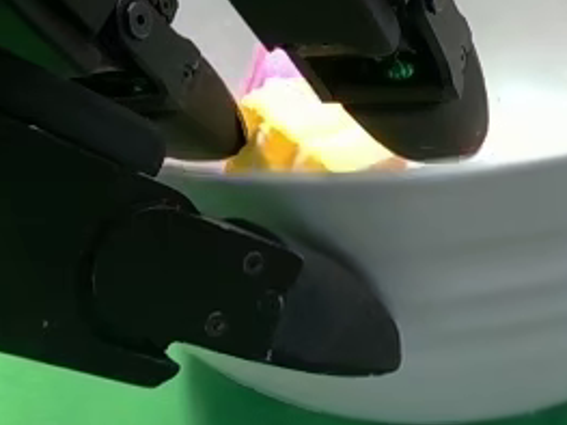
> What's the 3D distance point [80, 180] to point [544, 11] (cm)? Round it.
I'd say 20 cm.
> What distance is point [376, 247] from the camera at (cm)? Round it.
Roughly 12 cm from the viewpoint.
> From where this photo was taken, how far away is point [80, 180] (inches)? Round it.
That's 4 in.
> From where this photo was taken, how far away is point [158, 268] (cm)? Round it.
It's roughly 10 cm from the lens.
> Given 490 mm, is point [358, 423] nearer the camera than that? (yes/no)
yes
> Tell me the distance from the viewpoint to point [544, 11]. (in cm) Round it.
Roughly 25 cm from the viewpoint.
